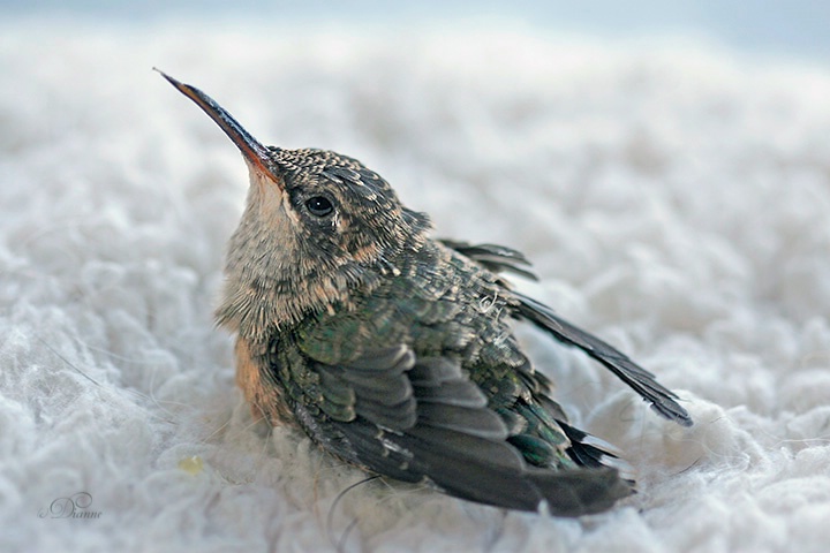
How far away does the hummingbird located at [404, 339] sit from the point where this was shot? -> 13.6 cm.
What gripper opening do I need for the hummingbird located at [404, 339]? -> 2.7 cm.
